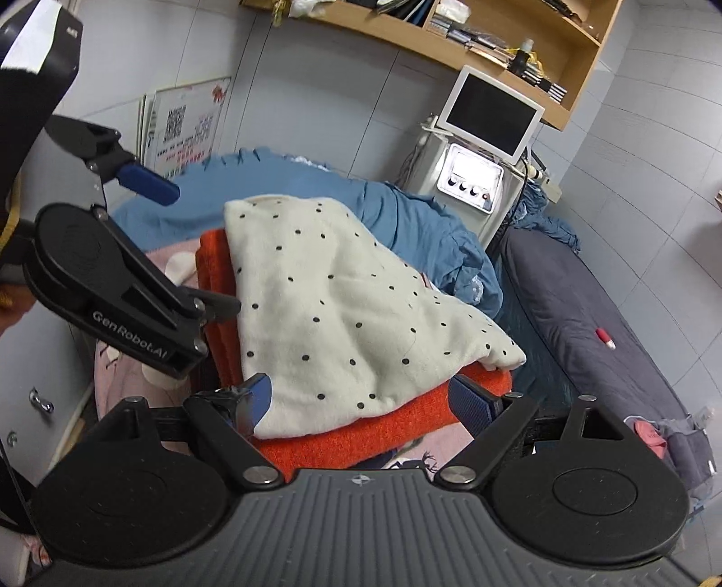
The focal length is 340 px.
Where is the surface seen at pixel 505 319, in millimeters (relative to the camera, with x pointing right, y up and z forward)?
(593, -103, 1316)

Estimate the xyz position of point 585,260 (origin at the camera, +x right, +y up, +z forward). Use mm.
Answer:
(1427, 222, 1814)

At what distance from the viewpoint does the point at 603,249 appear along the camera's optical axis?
5.463 feet

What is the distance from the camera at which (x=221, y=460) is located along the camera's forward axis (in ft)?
0.192

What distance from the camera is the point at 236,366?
7.31 inches

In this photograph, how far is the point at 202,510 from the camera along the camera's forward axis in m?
0.042

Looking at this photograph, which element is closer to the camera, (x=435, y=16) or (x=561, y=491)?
(x=561, y=491)

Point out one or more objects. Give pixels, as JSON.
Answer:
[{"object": "dotted cloth", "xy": [334, 311]}]

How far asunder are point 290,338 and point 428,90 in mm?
1532

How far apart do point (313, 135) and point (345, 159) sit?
0.644 ft

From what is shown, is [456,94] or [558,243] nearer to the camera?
[456,94]

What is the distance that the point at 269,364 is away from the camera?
0.550ft

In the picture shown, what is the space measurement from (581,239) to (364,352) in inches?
89.61

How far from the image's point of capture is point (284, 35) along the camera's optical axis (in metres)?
1.155

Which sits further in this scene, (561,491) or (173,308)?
(173,308)

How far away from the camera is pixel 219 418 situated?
7.3 centimetres

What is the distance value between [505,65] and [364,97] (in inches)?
25.71

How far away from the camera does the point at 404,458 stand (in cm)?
43.0
